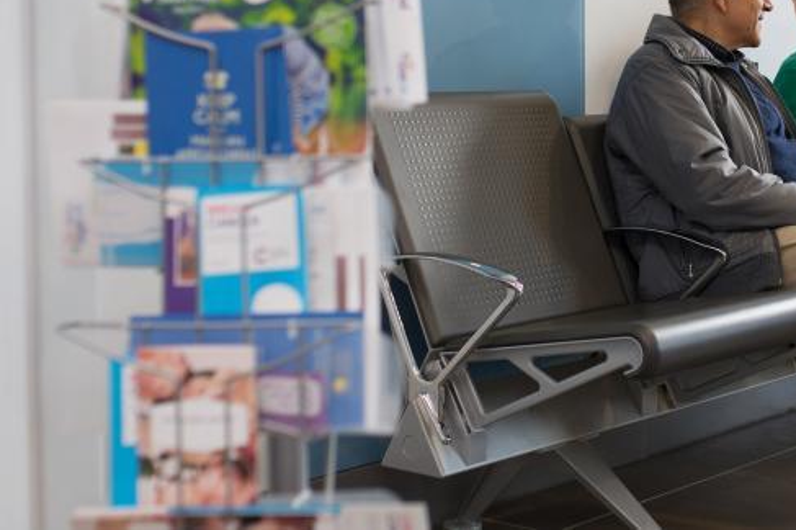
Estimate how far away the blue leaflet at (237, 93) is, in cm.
149.5
